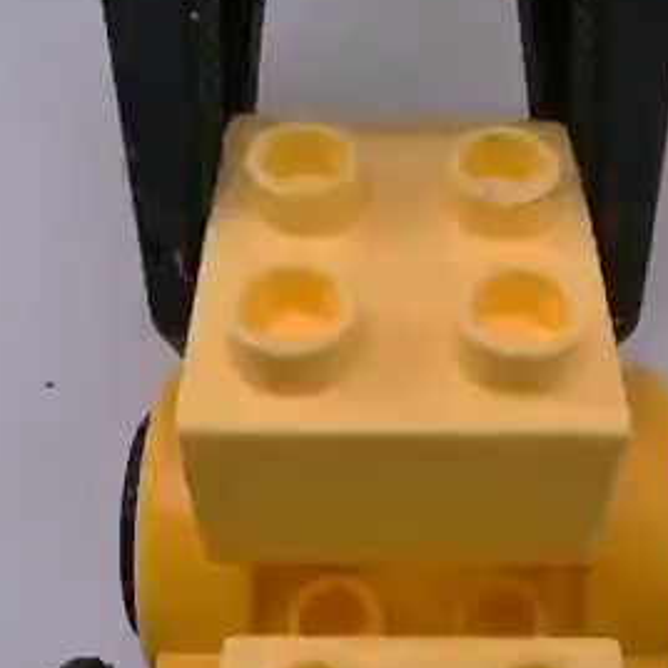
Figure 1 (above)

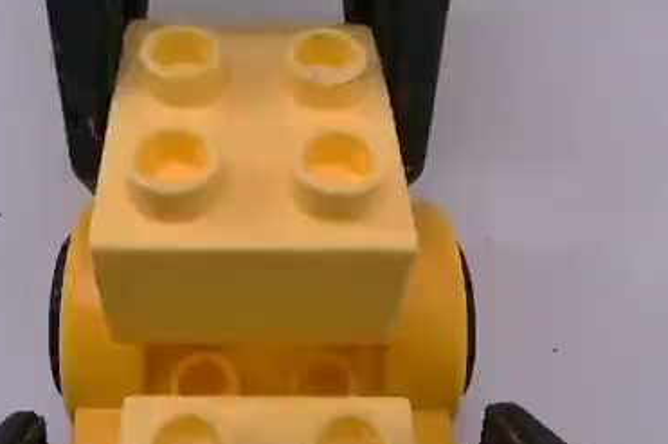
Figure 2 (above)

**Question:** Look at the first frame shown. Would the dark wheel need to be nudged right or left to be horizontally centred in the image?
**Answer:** right

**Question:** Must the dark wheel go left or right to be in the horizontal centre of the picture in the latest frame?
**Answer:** right

